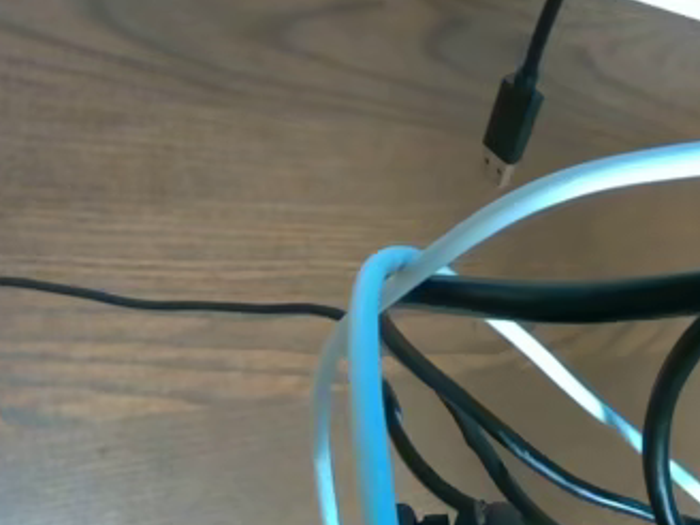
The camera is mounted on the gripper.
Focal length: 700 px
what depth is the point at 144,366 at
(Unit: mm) 423 mm
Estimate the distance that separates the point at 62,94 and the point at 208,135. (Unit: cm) 8.3 cm
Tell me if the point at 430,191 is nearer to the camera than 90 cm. Yep
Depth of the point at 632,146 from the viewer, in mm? 646 mm
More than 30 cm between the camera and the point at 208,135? Yep
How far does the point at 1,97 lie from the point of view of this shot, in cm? 41.4 cm
